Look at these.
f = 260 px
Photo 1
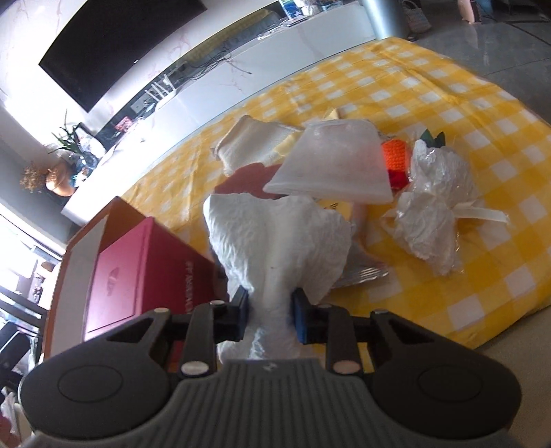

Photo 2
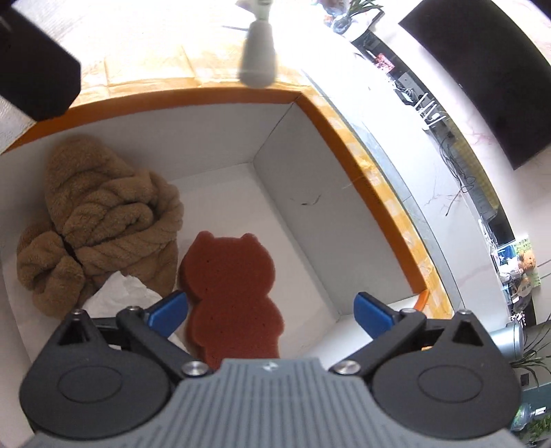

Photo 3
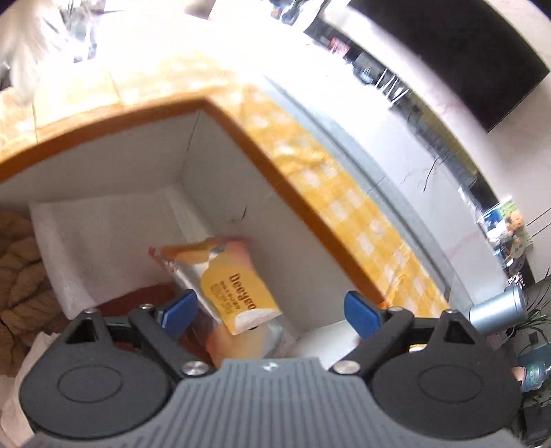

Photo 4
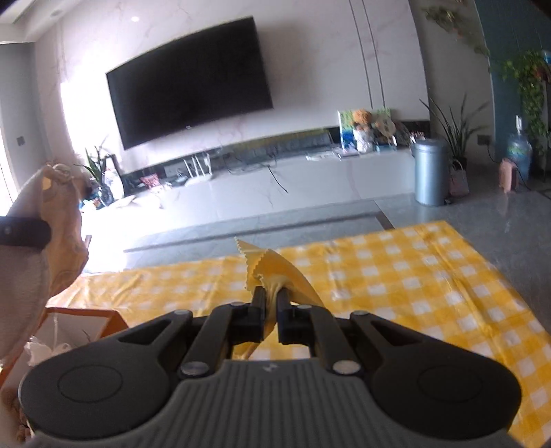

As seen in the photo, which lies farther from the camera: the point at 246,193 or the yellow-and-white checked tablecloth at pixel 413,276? point at 246,193
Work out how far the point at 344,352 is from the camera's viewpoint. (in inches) 2.6
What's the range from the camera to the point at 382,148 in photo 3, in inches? 56.2
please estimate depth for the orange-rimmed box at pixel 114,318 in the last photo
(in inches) 11.5
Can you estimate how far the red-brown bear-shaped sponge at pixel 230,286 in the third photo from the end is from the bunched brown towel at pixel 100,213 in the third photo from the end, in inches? 4.4
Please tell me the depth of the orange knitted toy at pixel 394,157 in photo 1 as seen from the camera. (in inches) 9.3
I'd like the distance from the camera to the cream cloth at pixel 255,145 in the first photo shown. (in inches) 16.5
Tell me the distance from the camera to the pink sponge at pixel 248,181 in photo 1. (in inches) 12.6
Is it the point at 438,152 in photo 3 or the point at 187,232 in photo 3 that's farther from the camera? point at 438,152 in photo 3
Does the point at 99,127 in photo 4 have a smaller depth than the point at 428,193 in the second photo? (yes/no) No
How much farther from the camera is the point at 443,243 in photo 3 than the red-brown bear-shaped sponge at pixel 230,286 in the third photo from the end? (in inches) 47.3
